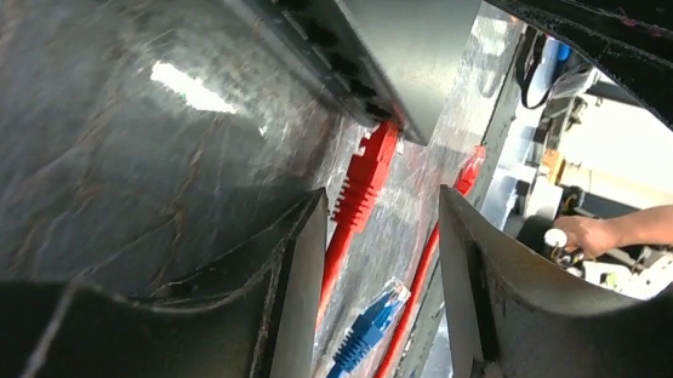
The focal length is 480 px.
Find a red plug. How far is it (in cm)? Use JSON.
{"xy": [370, 166], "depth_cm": 14.4}
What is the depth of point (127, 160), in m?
0.081
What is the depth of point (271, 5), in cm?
9.3
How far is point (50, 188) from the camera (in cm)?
7.0
